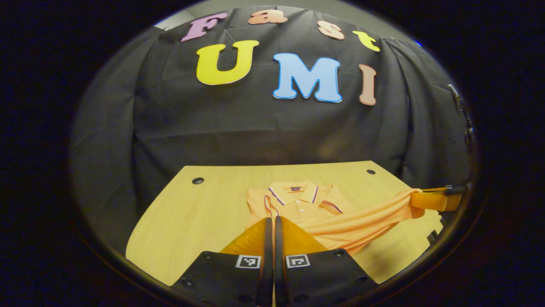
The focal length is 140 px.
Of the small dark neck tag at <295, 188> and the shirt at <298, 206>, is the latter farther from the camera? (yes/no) no
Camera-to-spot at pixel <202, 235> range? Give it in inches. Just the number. 10.9
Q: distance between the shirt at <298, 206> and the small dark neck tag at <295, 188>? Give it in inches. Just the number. 3.6
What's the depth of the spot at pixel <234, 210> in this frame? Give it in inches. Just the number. 15.6
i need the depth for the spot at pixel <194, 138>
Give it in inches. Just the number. 26.3
